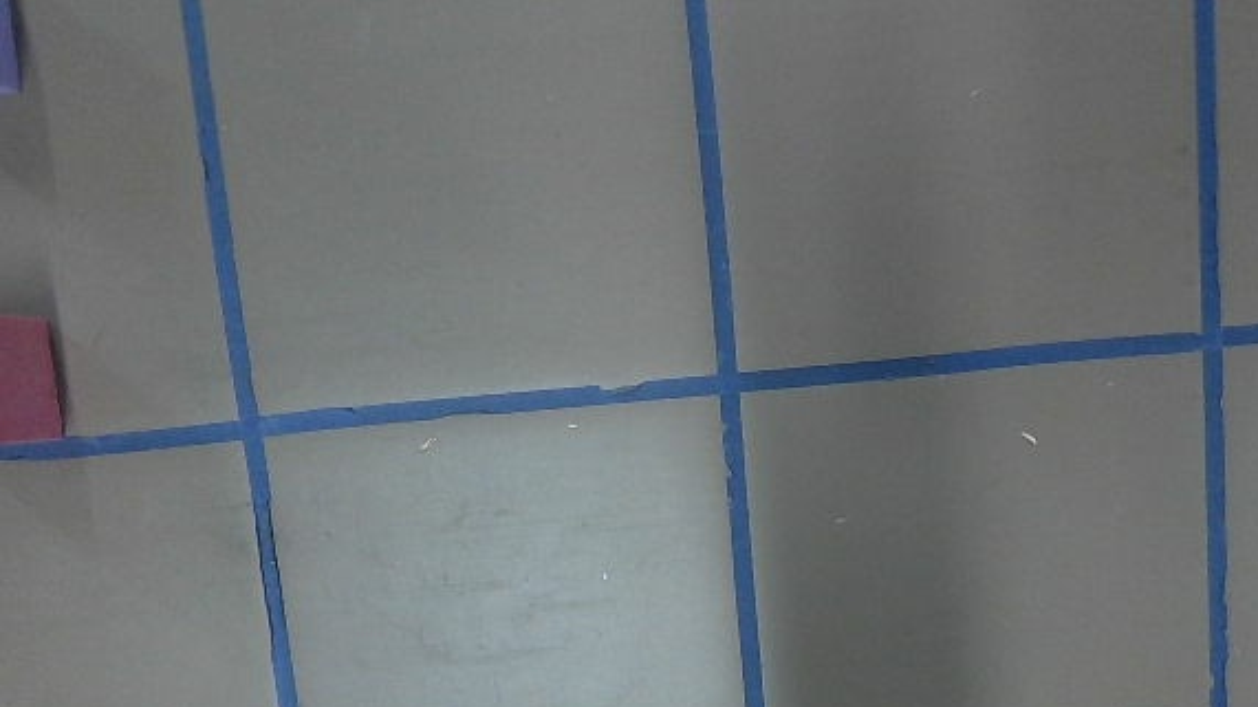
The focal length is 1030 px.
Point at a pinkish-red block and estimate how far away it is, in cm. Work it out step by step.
Location: (31, 415)
Opposite edges: (30, 318), (30, 439)
Apparent size = 439 - 318 = 121 px
Actual size ≈ 5.9 cm
Depth = focal length × actual size / apparent size = 1030 × 5.9 / 121 = 50.2 cm
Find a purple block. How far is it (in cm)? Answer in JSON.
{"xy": [7, 12], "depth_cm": 48.3}
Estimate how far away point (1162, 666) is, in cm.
53.2
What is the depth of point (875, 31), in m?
0.491
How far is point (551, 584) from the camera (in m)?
0.526
